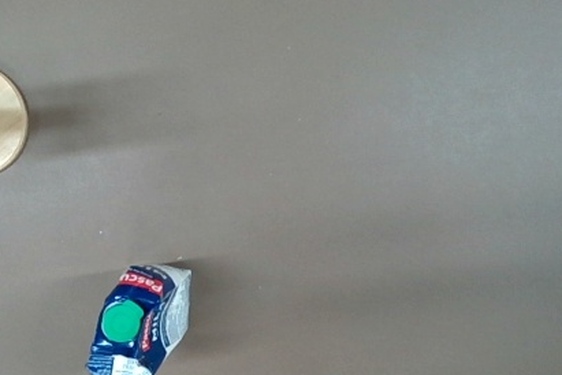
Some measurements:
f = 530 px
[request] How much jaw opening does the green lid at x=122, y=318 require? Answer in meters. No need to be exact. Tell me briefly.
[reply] The physical width of the green lid at x=122, y=318 comes out to 0.03 m.
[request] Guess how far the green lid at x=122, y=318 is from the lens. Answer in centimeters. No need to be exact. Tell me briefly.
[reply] From the lens, the green lid at x=122, y=318 is about 43 cm away.
